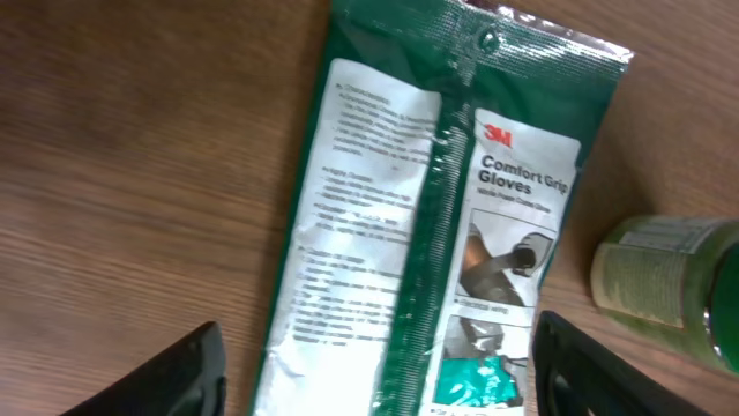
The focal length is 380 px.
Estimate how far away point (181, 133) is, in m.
0.158
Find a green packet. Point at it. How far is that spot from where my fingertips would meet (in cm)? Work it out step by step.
Where the fingertips would meet: pixel (367, 341), depth ≈ 9.5 cm
Green packet: pixel (465, 90), depth ≈ 17.3 cm
Forward = object depth - fingertip depth = 17.3 - 9.5 = 7.8 cm
Right of the fingertips ≈ 4.5 cm
Down from the fingertips ≈ -8.8 cm
Total distance = sqrt(forward^2 + right^2 + down^2) = sqrt(7.8^2 + 4.5^2 + (-8.8)^2) = 12.6 cm
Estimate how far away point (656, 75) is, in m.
0.218
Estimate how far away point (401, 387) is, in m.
0.166
